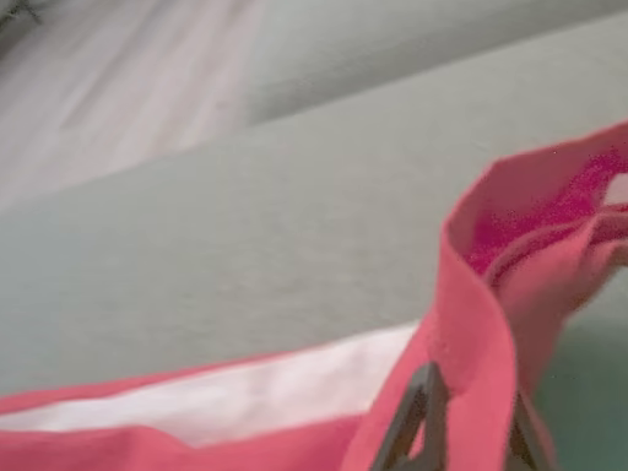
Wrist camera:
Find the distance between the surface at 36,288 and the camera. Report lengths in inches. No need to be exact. Approx. 14 inches
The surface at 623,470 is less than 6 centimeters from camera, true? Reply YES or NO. NO
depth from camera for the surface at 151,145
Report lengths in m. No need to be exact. Approx. 1.54 meters
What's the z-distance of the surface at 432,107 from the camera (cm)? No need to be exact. Approx. 33 centimeters
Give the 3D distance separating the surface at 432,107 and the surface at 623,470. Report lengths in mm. Approx. 225 millimeters
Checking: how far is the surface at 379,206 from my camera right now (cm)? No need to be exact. Approx. 27 centimeters
